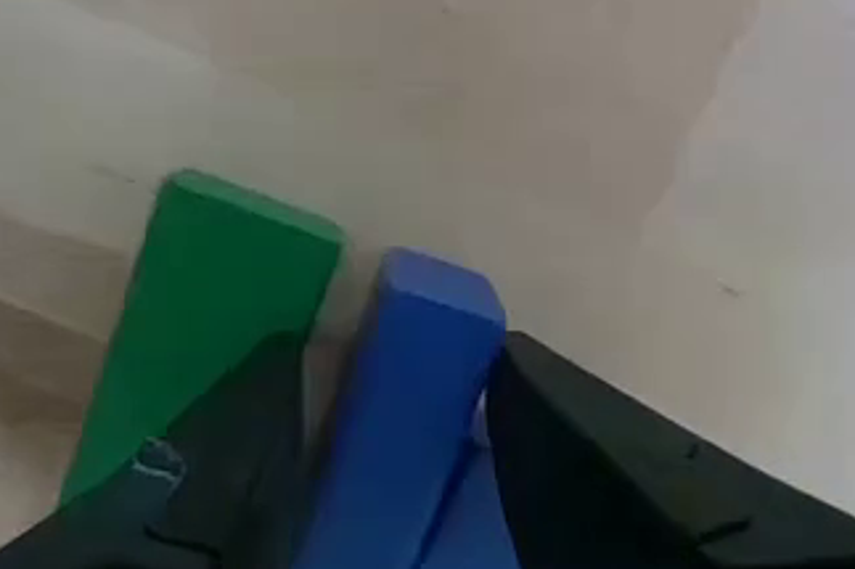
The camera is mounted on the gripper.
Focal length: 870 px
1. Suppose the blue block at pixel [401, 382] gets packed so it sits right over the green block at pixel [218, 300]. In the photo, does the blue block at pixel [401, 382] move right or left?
left
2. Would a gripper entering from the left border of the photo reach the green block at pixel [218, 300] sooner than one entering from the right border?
yes
